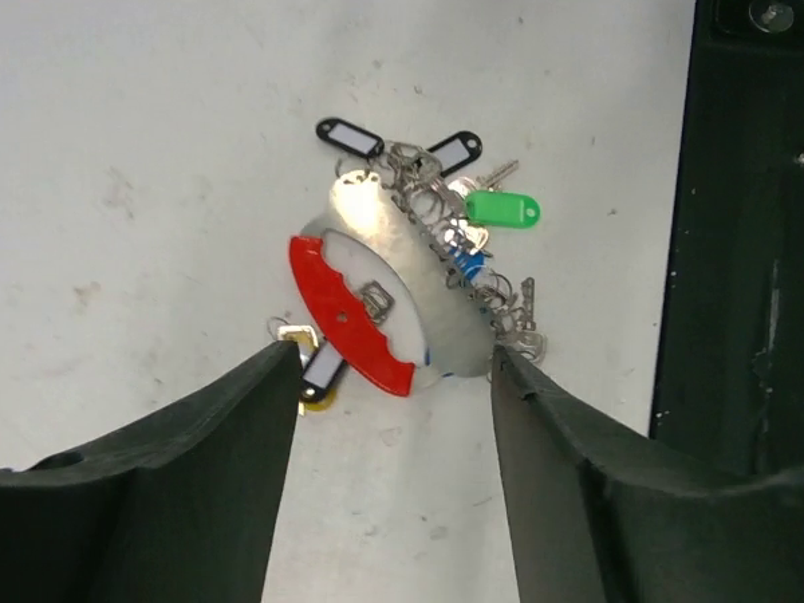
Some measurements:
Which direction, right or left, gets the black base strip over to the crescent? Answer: left
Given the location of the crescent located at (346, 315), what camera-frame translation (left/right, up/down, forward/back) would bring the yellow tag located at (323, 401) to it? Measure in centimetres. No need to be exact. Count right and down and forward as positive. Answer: +1, -5, +0
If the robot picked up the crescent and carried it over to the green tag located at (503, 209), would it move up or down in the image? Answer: up
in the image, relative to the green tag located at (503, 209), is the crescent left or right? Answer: left
